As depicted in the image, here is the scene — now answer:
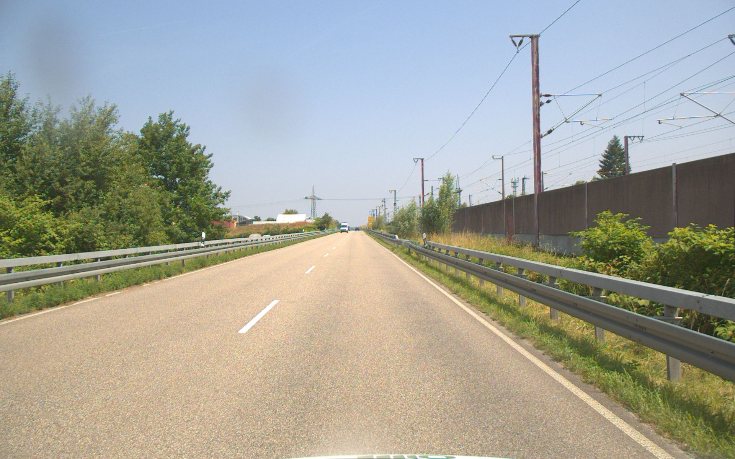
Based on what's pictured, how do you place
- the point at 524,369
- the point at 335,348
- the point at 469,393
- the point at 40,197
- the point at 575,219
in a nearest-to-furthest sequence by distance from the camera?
the point at 469,393 → the point at 524,369 → the point at 335,348 → the point at 40,197 → the point at 575,219

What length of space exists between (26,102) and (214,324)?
635 inches

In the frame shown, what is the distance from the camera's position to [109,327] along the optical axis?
9530mm

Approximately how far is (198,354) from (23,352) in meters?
2.22

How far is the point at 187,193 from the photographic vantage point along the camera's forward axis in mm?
35253

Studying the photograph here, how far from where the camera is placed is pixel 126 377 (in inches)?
247

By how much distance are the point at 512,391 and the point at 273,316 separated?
5.76m

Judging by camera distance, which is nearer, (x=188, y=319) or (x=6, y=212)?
(x=188, y=319)

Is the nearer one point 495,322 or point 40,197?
point 495,322

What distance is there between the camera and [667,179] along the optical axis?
19978mm

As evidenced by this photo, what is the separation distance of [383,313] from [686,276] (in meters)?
5.37

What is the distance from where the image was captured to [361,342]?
27.7 feet

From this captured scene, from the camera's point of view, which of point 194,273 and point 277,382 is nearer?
point 277,382

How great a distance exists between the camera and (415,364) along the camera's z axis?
276 inches

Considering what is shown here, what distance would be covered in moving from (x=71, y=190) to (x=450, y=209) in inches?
1384

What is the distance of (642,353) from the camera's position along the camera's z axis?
7975mm

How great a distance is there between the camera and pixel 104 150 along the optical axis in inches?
875

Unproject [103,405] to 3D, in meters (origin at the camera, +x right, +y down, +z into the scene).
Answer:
(-2.34, 1.49, 5.37)

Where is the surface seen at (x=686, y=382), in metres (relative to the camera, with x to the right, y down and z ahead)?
(3.19, 1.52, 6.29)

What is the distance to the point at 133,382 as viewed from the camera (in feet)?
20.4

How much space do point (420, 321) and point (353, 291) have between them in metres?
4.98

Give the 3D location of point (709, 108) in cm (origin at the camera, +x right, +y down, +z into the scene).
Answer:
(1885, -629, 3467)

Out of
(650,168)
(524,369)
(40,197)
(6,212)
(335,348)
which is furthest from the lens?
(650,168)
